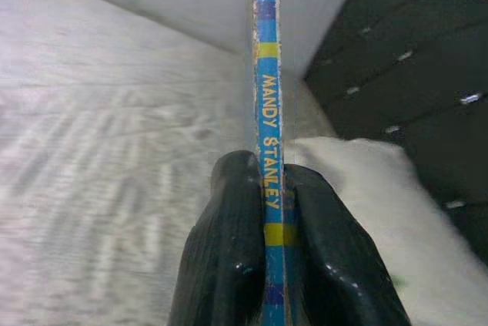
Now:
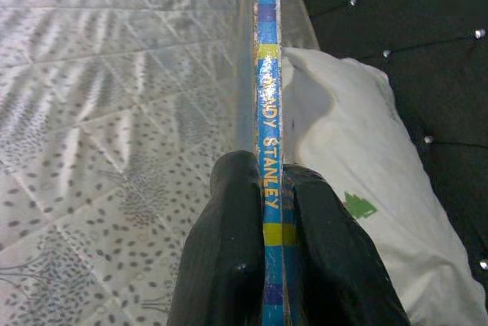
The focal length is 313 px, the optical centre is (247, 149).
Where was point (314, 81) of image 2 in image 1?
[324, 164]
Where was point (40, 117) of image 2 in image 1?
[82, 231]
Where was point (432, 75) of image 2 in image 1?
[443, 140]
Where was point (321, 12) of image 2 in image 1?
[329, 102]
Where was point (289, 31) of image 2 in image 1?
[301, 124]
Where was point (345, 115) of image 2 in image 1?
[358, 192]
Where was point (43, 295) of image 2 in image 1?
out of view
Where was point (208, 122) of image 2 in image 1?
hidden
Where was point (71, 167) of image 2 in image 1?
[106, 273]
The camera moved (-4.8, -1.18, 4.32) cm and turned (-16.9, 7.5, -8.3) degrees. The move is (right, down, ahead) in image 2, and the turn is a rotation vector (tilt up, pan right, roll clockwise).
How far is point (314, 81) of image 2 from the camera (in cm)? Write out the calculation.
In image 1: (324, 164)
Lens distortion: small
Corrected for the turn = (324, 164) rotated by (16.9, -7.5, 8.3) degrees = (287, 79)
Shift in x = 287 - 314 = -27 px
Pixels from centre = 287 - 247 = 40 px
Depth = (focal length * move right - pixels from centre * move ahead) / shift = (313 * (-4.8) - 40 * 4.32) / (-27) = (-1502.4 - 172.8) / (-27) = -1675.2 / (-27) = 62.0 cm
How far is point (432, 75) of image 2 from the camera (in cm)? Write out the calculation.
In image 1: (443, 140)
Lens distortion: small
Corrected for the turn = (443, 140) rotated by (16.9, -7.5, 8.3) degrees = (402, 74)
Shift in x = 402 - 432 = -30 px
Pixels from centre = 402 - 247 = 155 px
Depth = (focal length * move right - pixels from centre * move ahead) / shift = (313 * (-4.8) - 155 * 4.32) / (-30) = (-1502.4 - 669.6) / (-30) = -2172 / (-30) = 72.4 cm
